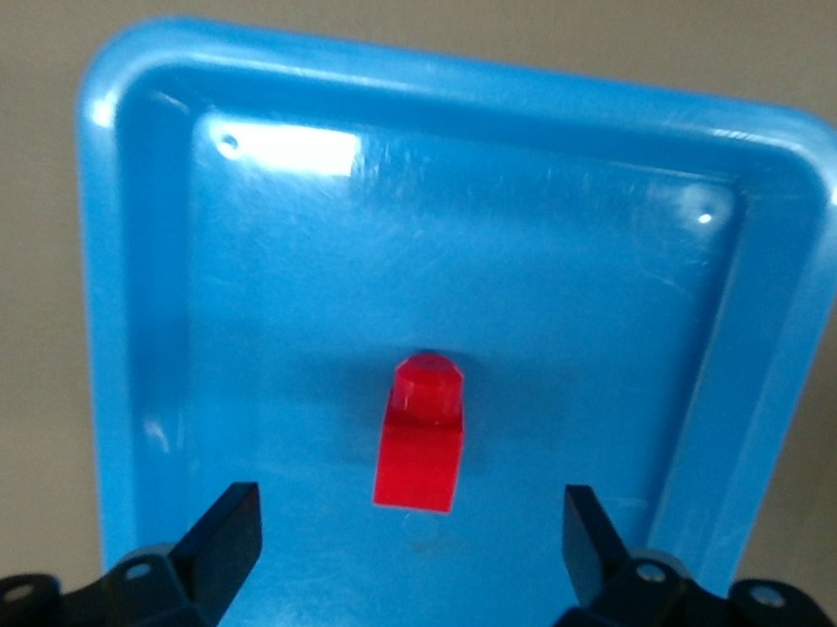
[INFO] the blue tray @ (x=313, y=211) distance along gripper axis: 5.0 centimeters
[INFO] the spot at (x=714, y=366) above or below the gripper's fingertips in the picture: above
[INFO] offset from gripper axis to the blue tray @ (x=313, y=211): left 4.0 centimeters, up 9.9 centimeters
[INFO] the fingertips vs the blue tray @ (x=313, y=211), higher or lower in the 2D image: lower
